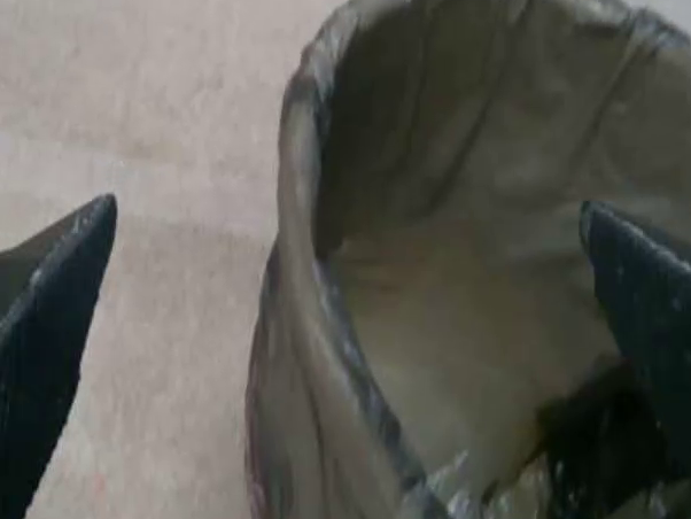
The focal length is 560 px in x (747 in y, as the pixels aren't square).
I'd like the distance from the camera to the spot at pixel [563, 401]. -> about 14.7 in
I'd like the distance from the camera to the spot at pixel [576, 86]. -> about 11.4 in
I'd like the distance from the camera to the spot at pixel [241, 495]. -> about 14.8 in
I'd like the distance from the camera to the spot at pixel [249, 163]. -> about 19.7 in
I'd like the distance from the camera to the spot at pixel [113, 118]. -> about 18.7 in
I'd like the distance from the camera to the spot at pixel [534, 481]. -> about 15.9 in
